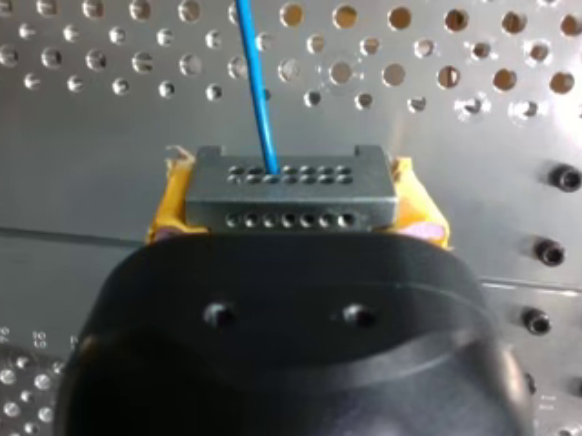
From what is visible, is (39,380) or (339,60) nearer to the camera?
(339,60)

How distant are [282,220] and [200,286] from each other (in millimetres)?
43

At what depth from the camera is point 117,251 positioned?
0.813 ft

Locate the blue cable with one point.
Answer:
(255, 82)

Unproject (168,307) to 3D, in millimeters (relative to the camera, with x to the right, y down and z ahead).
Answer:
(-16, 11, 69)

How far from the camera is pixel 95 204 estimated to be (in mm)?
242

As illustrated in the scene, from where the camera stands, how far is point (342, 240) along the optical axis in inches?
3.18

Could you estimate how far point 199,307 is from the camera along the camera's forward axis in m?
0.07

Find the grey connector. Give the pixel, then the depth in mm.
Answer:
(288,186), 114 mm

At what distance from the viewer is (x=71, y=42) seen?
8.74 inches

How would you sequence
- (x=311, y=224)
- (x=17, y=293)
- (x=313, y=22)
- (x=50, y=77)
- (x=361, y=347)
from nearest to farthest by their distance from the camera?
(x=361, y=347)
(x=311, y=224)
(x=313, y=22)
(x=50, y=77)
(x=17, y=293)

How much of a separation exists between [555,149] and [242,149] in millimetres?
120

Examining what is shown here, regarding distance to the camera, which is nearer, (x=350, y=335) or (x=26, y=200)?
(x=350, y=335)

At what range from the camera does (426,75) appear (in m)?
0.21

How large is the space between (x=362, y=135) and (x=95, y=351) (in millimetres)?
166

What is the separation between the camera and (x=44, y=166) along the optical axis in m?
0.24

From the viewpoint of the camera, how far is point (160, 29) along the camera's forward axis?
216 millimetres

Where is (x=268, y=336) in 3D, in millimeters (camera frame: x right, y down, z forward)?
(-3, 14, 64)

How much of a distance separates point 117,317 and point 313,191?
2.14 inches
